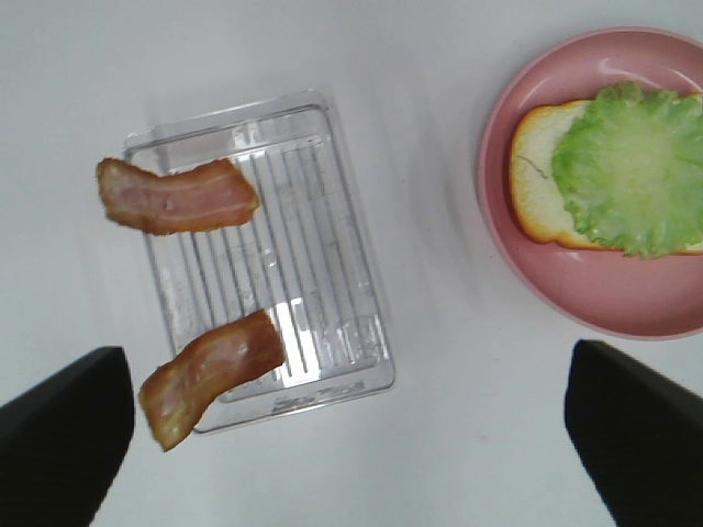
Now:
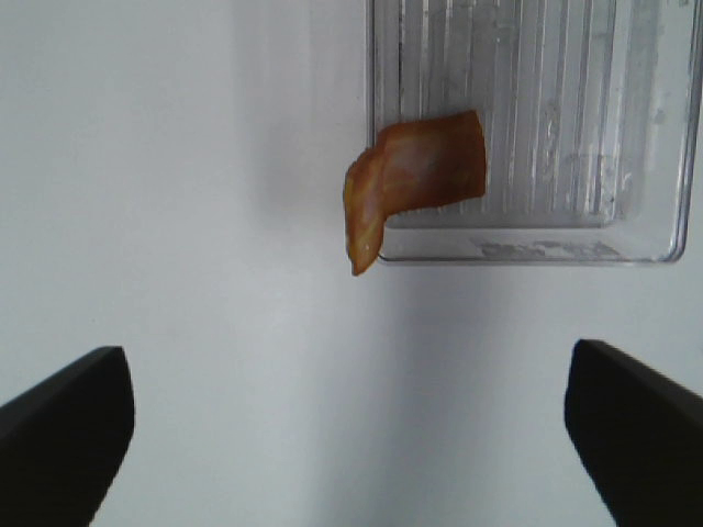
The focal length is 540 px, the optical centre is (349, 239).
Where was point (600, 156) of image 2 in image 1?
[356, 319]
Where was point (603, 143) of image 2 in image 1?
[356, 309]
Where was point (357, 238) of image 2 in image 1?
[161, 427]
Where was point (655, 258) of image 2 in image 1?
[385, 386]
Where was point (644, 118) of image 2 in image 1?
[376, 287]
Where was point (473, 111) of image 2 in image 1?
[262, 309]
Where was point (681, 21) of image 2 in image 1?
[380, 222]
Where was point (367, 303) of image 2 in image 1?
[221, 465]
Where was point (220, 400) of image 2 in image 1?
out of view
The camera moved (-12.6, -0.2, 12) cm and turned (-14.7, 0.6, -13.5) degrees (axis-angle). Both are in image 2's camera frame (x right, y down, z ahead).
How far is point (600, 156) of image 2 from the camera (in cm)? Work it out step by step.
Same point in image 1: (356, 319)
Lens distortion: small
Corrected for the turn = (356, 319) rotated by (14.7, -0.6, 13.5) degrees = (348, 180)
Parallax in x = 348 - 600 = -252 px
Pixels from centre = 348 - 349 = -1 px
Depth = (focal length · move right - pixels from centre · move ahead) / parallax = (540 · (-12.6) - (-1) · 12) / (-252) = (-6804 - (-12)) / (-252) = -6792 / (-252) = 27.0 cm
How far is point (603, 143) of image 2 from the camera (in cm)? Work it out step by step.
Same point in image 1: (356, 309)
Lens distortion: small
Corrected for the turn = (356, 309) rotated by (14.7, -0.6, 13.5) degrees = (350, 170)
Parallax in x = 350 - 603 = -253 px
Pixels from centre = 350 - 349 = 1 px
Depth = (focal length · move right - pixels from centre · move ahead) / parallax = (540 · (-12.6) - 1 · 12) / (-253) = (-6804 - 12) / (-253) = -6816 / (-253) = 26.9 cm
